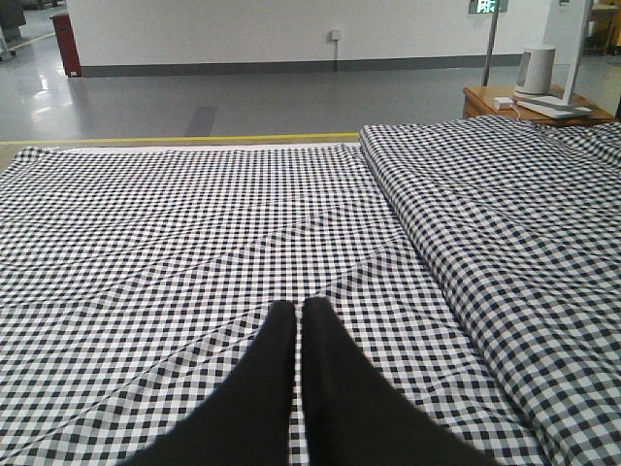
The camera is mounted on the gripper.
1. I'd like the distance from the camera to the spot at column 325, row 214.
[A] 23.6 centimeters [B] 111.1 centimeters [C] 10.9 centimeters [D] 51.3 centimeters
[B]
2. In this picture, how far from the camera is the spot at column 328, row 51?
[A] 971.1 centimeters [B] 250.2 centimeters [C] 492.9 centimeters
[C]
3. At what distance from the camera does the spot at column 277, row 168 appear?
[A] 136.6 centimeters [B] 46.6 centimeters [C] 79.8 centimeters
[A]
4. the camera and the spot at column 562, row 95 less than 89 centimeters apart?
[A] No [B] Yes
[A]
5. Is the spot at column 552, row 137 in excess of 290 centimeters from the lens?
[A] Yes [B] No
[B]
